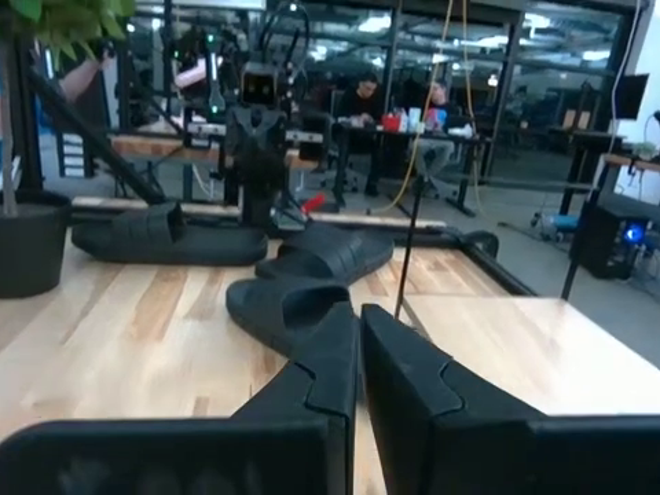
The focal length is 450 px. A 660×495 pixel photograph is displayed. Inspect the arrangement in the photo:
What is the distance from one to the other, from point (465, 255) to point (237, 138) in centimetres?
45.2

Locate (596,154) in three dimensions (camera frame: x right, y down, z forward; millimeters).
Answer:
(2270, -793, 3816)

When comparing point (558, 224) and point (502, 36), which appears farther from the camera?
point (502, 36)

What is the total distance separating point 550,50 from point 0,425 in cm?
514.8

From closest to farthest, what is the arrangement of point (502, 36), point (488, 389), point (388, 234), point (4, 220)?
point (488, 389), point (4, 220), point (388, 234), point (502, 36)

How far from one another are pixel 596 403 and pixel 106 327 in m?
0.444

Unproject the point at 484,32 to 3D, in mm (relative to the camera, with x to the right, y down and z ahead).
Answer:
(1507, -2098, 4341)

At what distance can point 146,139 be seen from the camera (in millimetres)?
1685

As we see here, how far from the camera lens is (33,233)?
459mm

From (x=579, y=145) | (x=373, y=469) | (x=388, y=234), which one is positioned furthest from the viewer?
(x=579, y=145)

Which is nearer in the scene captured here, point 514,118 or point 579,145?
point 579,145

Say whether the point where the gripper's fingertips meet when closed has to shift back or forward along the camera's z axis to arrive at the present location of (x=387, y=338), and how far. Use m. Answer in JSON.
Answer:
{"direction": "back", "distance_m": 0.025}

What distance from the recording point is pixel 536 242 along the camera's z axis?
3.851 meters

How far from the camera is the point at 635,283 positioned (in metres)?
3.186

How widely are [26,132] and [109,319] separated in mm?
381

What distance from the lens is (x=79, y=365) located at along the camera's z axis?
38.5 centimetres

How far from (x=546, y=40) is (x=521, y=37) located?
0.794 ft

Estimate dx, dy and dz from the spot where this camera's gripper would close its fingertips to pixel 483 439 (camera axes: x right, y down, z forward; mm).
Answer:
(6, 2, -64)

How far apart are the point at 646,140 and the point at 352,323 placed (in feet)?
14.180

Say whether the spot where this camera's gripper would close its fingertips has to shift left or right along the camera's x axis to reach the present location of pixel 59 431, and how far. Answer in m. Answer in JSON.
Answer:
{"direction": "left", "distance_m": 0.030}

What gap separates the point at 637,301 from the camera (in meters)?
2.900

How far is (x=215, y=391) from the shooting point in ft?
1.227

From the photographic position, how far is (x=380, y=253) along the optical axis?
2.227ft

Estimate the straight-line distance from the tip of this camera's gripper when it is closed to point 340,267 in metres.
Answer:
0.478

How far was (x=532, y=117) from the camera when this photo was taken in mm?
4565

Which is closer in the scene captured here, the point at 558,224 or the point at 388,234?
the point at 388,234

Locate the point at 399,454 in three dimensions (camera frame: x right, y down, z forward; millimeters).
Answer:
(12, 34, 74)
